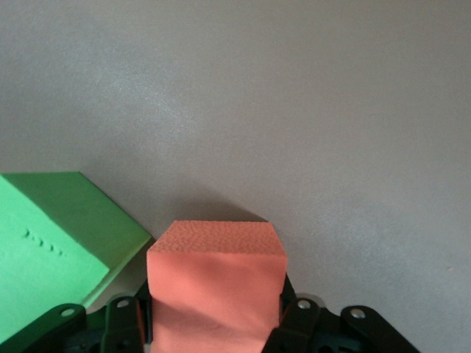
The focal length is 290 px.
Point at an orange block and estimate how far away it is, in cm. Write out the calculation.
Pixel: (216, 273)
Opposite edges: (149, 286), (282, 286)
Size in pixels = 282 − 149 = 133 px
Actual size ≈ 5.4 cm
Depth = focal length × actual size ÷ size in pixels = 290 × 5.4 ÷ 133 = 11.8 cm
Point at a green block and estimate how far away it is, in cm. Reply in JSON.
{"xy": [68, 239], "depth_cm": 12.1}
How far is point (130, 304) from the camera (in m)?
0.10
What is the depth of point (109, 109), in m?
0.17
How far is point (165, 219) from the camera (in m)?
0.18
